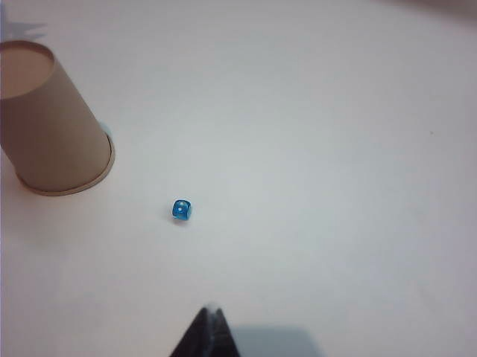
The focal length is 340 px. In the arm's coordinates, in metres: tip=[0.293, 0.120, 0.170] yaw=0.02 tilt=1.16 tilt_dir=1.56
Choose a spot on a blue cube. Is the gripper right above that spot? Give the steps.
Blue cube: at (182, 208)
Where the gripper would land: below the image
Error right in the image ≈ -0.029 m
Error up in the image ≈ 0.100 m
Image right, in the arm's axes = (cos(yaw), sin(yaw)) = (cos(0.02), sin(0.02)) = (1.000, 0.020)
Image up, in the arm's axes = (-sin(yaw), cos(yaw)) = (-0.020, 1.000)
Move = error right · image right + error up · image up = -0.029 · (1.000, 0.020) + 0.100 · (-0.020, 1.000) = (-0.031, 0.099) m
New position = tip + move = (0.293, 0.120) + (-0.031, 0.099) = (0.262, 0.219) m
Length of the move = √((-0.031)² + 0.099²) = 0.104 m
Lined up (within 0.02 m)? 0.104 ≥ 0.02, so no
